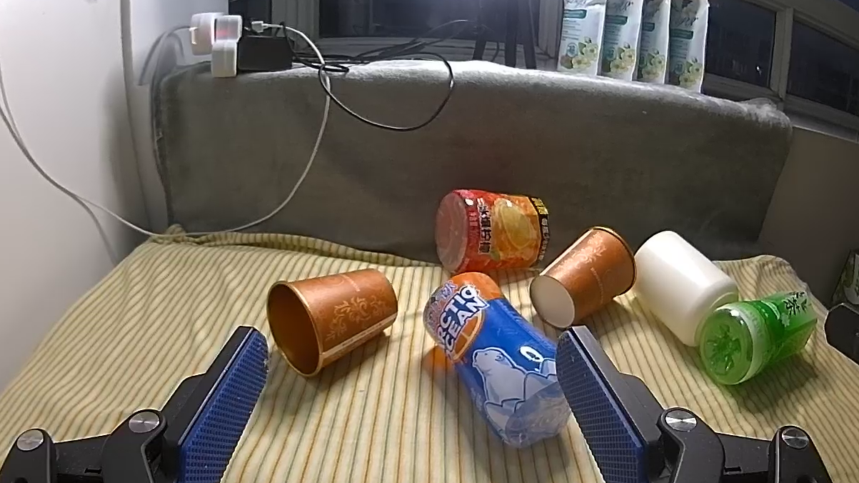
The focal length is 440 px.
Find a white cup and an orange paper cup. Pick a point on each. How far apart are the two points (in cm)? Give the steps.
White cup: at (685, 286), depth ≈ 31.7 cm
Orange paper cup: at (332, 319), depth ≈ 29.1 cm
Difference across the image ≈ 28.6 cm
Depth difference = 31.7 − 29.1 = 2.6 cm
Distance = √(difference across the image² + depth difference²) = √(28.6² + 2.6²) = 28.7 cm
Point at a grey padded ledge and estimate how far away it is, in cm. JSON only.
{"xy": [493, 139], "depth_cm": 46.6}
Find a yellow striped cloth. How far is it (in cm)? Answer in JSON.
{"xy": [350, 461], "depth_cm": 23.8}
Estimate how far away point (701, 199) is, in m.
0.479
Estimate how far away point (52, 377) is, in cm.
25.4
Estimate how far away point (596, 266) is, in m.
0.351
